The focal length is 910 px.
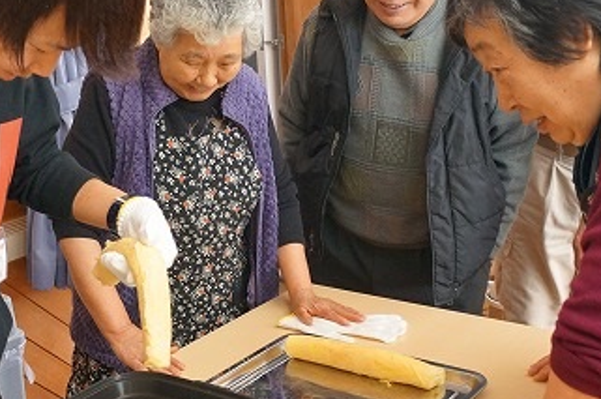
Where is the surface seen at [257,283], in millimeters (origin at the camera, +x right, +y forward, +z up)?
(-83, 1734, -160)

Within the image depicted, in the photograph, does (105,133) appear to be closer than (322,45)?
Yes

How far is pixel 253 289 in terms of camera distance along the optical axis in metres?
1.74

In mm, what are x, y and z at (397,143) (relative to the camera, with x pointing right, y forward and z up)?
(199, 1890, 116)

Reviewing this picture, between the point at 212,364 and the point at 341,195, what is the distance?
0.64m

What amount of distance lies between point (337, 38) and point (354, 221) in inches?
15.5

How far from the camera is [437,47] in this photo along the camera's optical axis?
188 centimetres

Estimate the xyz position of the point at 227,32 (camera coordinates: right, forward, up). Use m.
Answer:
(-0.12, 1.51, 0.28)

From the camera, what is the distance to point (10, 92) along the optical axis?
126cm

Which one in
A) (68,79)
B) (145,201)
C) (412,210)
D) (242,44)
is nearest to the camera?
(145,201)

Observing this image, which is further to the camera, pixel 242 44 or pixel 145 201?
pixel 242 44

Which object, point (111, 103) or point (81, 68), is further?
point (81, 68)

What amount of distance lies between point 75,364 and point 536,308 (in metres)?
1.50

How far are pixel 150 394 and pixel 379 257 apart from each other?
0.84m

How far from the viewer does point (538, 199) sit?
2621 mm

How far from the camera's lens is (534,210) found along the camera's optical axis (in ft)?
8.66

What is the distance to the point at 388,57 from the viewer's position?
190 centimetres

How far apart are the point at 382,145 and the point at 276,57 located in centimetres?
160

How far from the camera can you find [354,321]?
1589 mm

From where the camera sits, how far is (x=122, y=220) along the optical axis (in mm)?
1295

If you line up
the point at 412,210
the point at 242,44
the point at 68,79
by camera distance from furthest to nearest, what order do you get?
1. the point at 68,79
2. the point at 412,210
3. the point at 242,44

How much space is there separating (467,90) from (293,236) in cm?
45

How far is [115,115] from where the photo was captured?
5.26 ft
